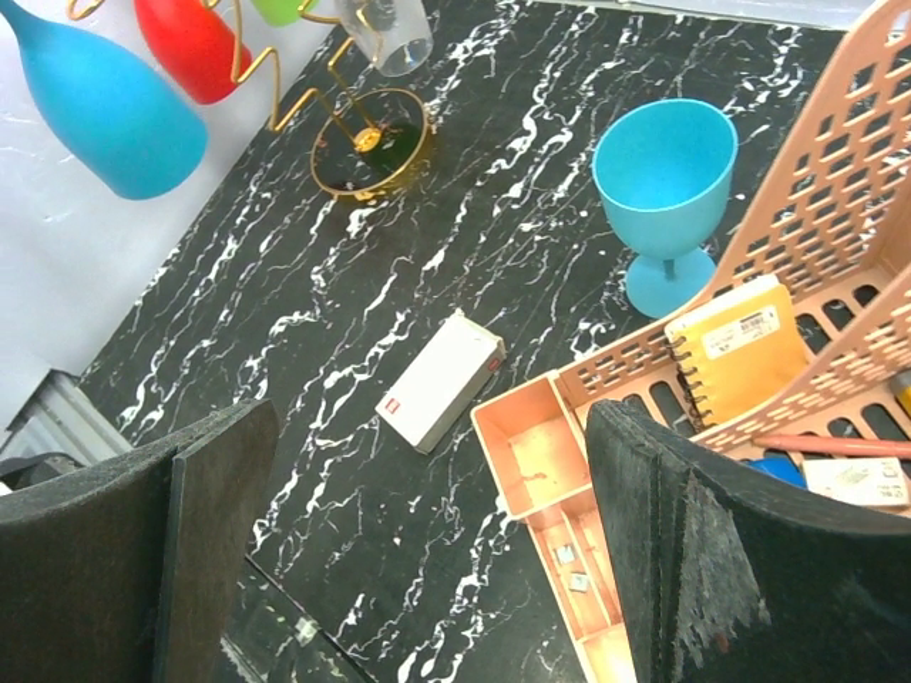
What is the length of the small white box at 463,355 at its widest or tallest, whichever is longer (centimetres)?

12 cm

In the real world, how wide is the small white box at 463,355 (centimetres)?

6 cm

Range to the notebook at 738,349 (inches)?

15 in

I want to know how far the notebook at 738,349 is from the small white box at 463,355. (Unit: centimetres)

21 cm

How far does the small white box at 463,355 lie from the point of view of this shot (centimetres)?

49 cm

